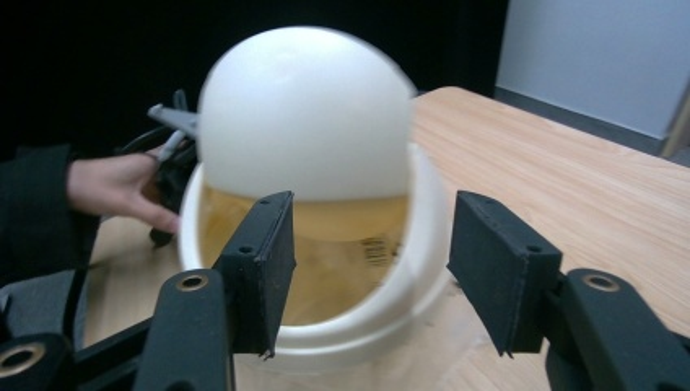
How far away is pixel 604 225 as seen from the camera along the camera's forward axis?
33.3cm

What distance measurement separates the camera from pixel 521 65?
162.7 cm

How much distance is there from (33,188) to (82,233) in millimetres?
55

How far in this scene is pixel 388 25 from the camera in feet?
4.570

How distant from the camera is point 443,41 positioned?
5.120 feet

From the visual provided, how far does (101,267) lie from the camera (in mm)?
401

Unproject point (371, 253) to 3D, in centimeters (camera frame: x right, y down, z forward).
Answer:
(2.0, 4.0, 25.2)

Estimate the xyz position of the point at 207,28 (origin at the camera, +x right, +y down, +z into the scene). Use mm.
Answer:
(-396, -489, 1022)

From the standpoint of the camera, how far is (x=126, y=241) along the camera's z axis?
0.434 meters

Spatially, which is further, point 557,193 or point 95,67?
point 95,67

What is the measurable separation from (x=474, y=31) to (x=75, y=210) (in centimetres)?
149.0

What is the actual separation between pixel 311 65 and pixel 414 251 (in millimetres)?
79

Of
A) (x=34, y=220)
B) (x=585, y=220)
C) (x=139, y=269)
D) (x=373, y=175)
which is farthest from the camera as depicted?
(x=139, y=269)

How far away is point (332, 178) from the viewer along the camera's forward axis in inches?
5.27

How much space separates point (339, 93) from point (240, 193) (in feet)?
0.186

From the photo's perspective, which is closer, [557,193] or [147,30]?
[557,193]

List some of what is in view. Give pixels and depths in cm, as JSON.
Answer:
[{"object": "swing lid", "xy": [305, 114], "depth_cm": 12.8}]

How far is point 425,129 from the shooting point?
0.528 m
